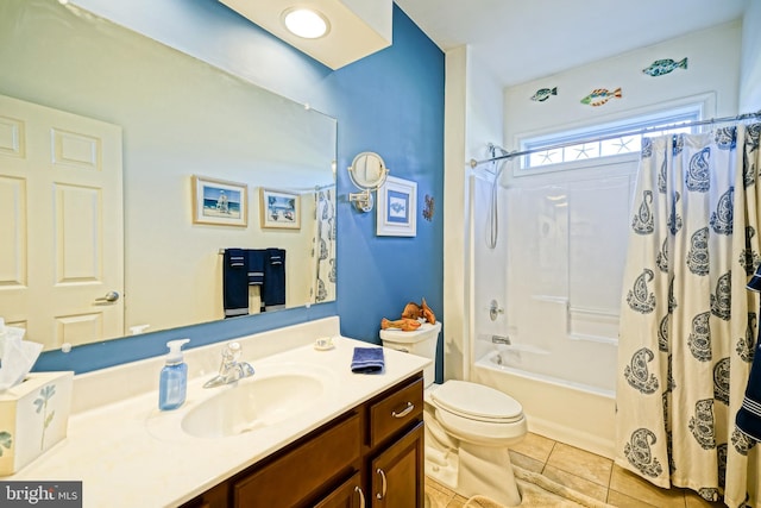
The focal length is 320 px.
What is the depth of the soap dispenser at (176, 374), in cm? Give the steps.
Opposite edges: (175, 340), (172, 410)
Actual size ≈ 19.3 cm
Size in the image = √((175 − 172)² + (410 − 340)²) = 70 px
Depth = focal length × actual size ÷ size in the image = 320 × 19.3 ÷ 70 = 88.2 cm
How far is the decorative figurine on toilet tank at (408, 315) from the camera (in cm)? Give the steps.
Opposite edges: (380, 325), (432, 310)
Actual size ≈ 32.2 cm
Size in the image = √((432 − 380)² + (325 − 310)²) = 54 px
Depth = focal length × actual size ÷ size in the image = 320 × 32.2 ÷ 54 = 190.8 cm
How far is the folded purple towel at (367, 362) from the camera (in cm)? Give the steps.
Opposite edges: (350, 364), (385, 364)
Actual size ≈ 12.2 cm
Size in the image = 385 − 350 = 35 px
Depth = focal length × actual size ÷ size in the image = 320 × 12.2 ÷ 35 = 111.5 cm
